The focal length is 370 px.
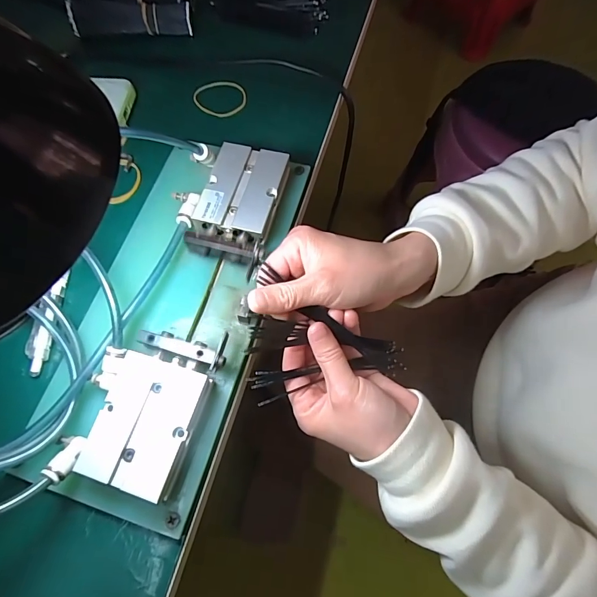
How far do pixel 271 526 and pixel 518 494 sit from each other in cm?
82.2

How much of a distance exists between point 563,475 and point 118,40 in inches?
21.46

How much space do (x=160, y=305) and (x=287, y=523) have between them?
85.7cm

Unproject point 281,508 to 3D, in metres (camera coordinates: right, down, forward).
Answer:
(-0.047, 0.539, 0.931)

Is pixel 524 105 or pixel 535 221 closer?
pixel 535 221

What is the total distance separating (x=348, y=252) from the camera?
0.248 m

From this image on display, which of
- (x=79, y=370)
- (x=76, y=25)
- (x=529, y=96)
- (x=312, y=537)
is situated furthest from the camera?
(x=312, y=537)

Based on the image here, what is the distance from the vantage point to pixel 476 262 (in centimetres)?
28.2

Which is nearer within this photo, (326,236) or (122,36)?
(326,236)

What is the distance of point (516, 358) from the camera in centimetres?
33.7

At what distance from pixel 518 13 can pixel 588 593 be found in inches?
72.02

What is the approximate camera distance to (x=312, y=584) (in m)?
0.860

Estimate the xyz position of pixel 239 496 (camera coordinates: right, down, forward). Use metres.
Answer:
(-0.155, 0.512, 0.930)

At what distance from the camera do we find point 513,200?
0.288m

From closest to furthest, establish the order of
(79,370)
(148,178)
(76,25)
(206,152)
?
(79,370)
(206,152)
(148,178)
(76,25)

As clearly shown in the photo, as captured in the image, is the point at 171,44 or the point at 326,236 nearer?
the point at 326,236

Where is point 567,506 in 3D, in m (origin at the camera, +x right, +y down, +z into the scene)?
(0.190, 0.148, 0.268)

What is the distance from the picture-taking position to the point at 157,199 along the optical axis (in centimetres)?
28.8

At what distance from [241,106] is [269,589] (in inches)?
38.20

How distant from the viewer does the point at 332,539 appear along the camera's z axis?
84.0 centimetres

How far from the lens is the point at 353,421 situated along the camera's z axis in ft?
0.757

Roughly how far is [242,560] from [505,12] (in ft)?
6.330

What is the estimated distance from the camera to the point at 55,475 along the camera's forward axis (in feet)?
0.642
